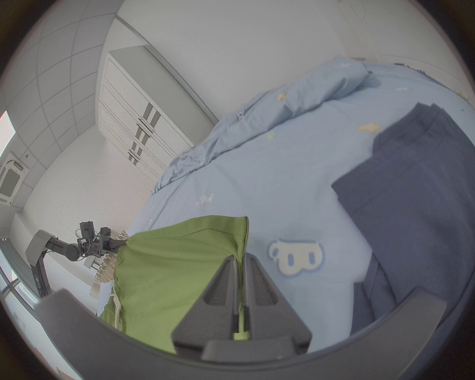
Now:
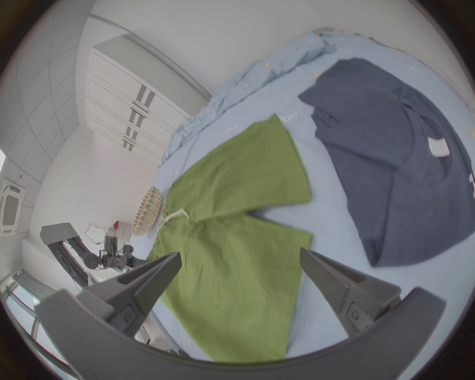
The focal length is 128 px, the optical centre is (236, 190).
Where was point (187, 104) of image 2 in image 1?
[193, 131]
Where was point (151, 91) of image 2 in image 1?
[157, 111]
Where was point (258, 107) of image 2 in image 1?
[251, 173]
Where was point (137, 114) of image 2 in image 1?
[143, 132]
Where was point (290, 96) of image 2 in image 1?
[311, 169]
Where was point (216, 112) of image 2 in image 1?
[205, 155]
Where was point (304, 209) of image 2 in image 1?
out of view
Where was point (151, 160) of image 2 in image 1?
[153, 179]
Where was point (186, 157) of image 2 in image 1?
[163, 206]
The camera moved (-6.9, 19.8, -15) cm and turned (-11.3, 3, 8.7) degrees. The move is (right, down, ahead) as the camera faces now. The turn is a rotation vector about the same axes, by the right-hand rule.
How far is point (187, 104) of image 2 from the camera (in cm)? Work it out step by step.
Same point in image 1: (193, 131)
Lens distortion: too large to triangulate
Estimated depth ~ 121.9 cm
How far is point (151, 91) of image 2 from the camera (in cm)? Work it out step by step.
Same point in image 1: (157, 111)
Lens distortion: too large to triangulate
Estimated depth ~ 94.4 cm
